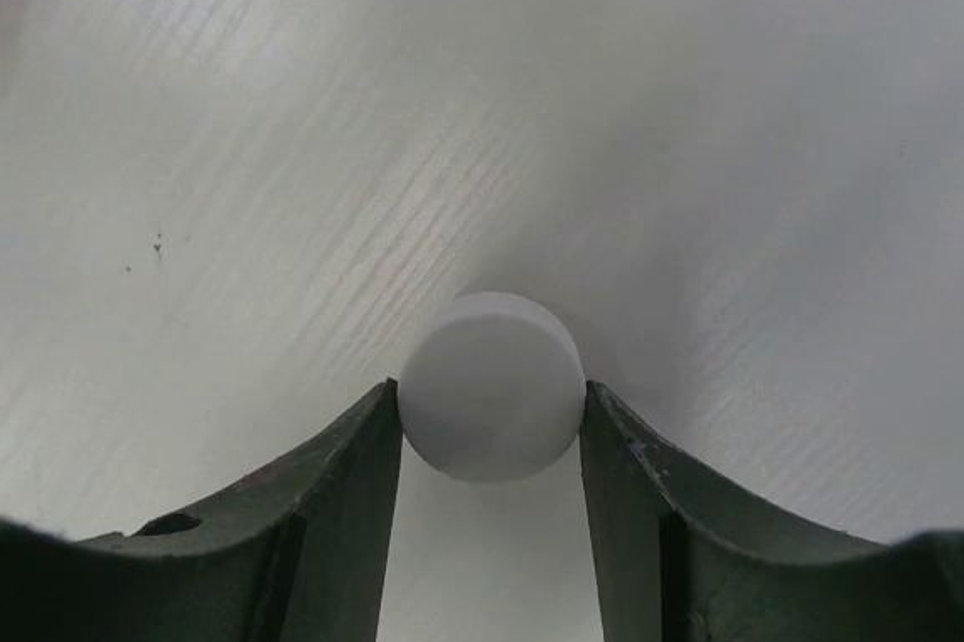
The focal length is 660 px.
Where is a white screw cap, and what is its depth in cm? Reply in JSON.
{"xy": [492, 385], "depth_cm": 13.2}
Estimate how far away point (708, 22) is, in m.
0.132
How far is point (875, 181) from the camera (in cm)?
13.5
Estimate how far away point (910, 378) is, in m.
0.142
